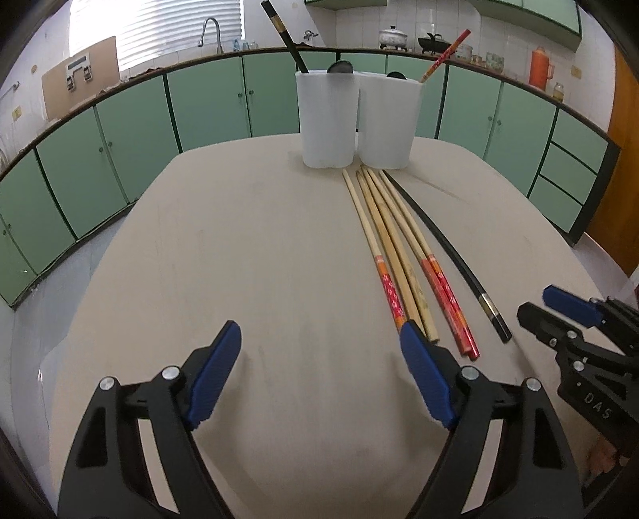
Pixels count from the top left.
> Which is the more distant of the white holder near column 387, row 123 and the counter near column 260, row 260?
The white holder
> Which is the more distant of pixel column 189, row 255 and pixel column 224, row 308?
Pixel column 189, row 255
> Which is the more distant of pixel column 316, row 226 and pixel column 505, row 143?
Pixel column 505, row 143
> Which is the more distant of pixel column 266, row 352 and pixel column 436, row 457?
Pixel column 266, row 352
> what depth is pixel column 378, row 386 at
115 millimeters
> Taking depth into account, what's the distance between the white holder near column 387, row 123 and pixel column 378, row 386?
263 millimeters
